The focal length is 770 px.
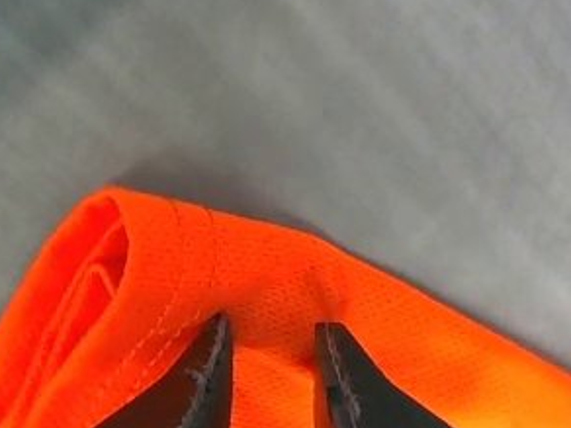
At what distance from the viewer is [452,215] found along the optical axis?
0.15m

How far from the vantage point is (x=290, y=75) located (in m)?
0.14

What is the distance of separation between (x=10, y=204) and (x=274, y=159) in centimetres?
4.9

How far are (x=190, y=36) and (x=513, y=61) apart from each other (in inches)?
2.41

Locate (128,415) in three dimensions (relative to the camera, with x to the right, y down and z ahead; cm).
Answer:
(-1.9, 2.5, 9.4)

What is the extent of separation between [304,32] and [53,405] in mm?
82

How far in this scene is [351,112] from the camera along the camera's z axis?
14.5 centimetres

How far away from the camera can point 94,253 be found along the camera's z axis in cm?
13.9

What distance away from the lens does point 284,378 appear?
155 mm

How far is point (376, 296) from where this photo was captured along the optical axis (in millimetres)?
154

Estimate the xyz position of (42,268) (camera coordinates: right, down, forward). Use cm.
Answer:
(-4.4, 1.0, 13.9)

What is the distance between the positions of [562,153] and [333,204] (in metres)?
0.05

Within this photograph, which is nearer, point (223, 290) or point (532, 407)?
point (223, 290)

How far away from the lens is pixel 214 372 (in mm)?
114

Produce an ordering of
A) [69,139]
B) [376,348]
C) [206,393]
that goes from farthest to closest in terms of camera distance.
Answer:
[376,348]
[69,139]
[206,393]

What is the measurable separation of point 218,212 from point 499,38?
0.204 feet

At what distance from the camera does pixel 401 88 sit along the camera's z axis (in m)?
0.14

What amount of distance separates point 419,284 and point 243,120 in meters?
0.05

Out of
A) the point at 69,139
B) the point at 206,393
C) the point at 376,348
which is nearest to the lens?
the point at 206,393

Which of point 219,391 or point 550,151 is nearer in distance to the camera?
point 219,391

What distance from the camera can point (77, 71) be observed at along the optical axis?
5.28 inches

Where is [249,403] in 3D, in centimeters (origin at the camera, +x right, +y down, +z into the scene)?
(-0.7, 3.9, 15.5)

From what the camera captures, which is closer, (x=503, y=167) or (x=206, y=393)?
(x=206, y=393)
